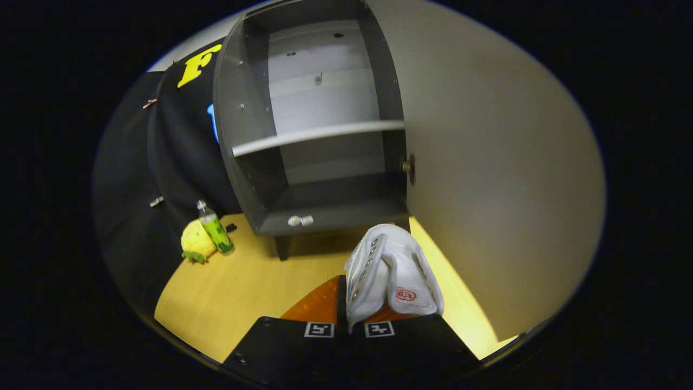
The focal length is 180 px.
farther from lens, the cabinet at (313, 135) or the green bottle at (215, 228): The green bottle
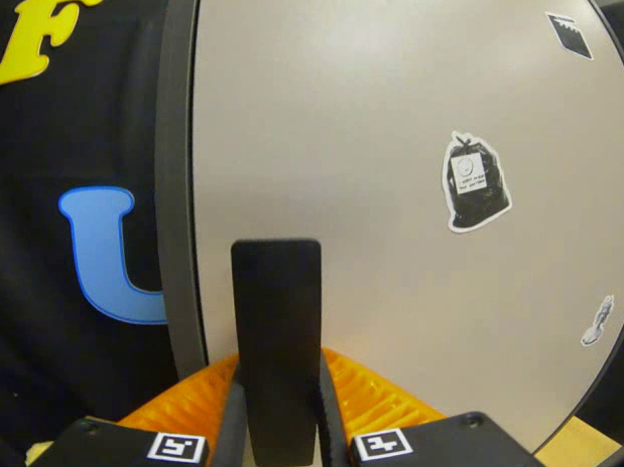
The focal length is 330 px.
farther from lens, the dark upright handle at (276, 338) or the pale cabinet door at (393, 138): The pale cabinet door
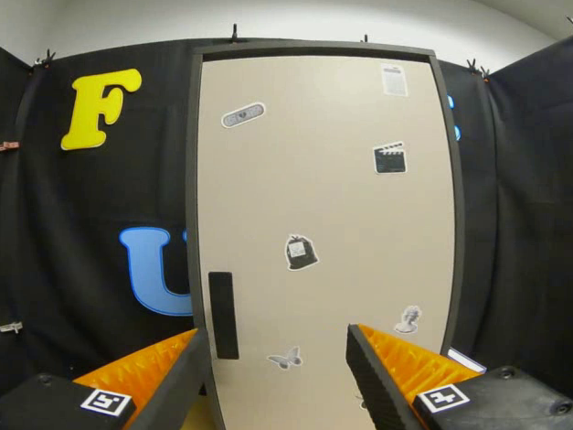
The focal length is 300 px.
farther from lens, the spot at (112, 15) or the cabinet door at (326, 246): The spot at (112, 15)
